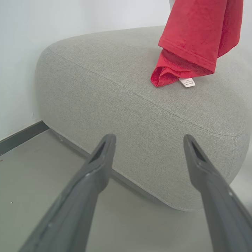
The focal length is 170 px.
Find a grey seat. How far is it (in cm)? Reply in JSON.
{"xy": [147, 104], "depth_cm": 33.5}
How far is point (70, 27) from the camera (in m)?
0.51
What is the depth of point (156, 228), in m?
0.47
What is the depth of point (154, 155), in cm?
35.8
